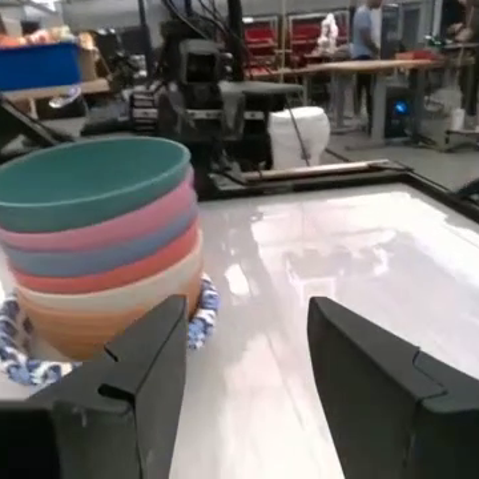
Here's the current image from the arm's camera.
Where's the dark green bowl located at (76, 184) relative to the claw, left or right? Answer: Left.
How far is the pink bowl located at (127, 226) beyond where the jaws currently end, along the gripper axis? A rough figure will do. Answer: Approx. 16 centimeters.
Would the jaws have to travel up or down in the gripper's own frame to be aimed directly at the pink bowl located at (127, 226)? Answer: Down.
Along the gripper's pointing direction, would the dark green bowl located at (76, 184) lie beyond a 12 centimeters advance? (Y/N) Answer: Y.
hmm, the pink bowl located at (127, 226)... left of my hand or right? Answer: Left.
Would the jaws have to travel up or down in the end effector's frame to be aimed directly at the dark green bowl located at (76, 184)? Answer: Down.
